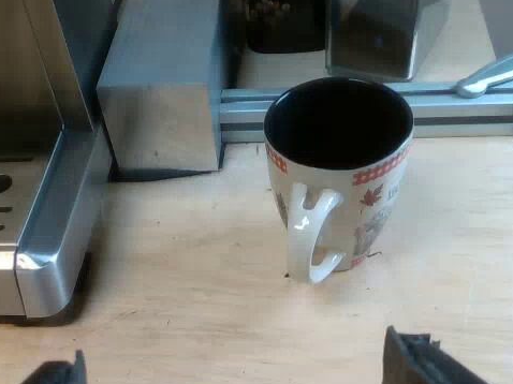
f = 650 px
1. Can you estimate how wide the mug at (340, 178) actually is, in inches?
~2.9 in.
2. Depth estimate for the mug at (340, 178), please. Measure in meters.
~0.342 m.
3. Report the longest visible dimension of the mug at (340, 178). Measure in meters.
~0.115 m.
